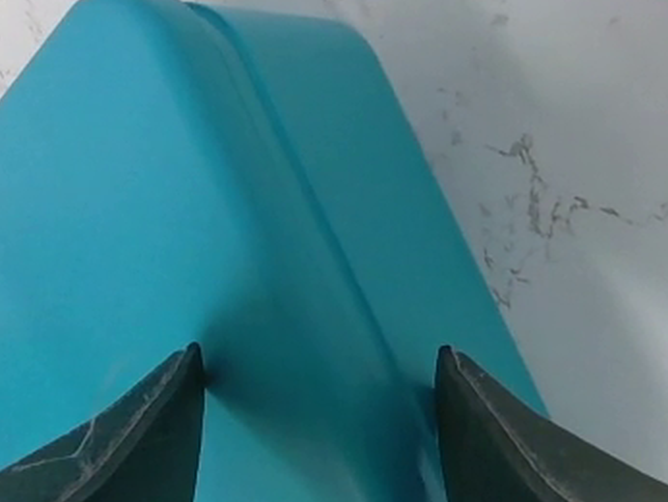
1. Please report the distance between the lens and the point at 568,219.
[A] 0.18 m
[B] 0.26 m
[A] 0.18 m
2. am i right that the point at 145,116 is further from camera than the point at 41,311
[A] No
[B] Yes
[A] No
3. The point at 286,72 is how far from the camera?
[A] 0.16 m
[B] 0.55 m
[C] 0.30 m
[A] 0.16 m
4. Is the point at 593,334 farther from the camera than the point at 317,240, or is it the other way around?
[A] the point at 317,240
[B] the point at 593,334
[B] the point at 593,334
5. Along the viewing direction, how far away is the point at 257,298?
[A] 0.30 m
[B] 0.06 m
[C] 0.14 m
[C] 0.14 m
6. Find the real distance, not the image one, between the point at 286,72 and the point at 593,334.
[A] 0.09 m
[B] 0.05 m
[A] 0.09 m
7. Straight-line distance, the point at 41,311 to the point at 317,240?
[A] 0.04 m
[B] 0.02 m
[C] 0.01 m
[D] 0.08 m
[D] 0.08 m
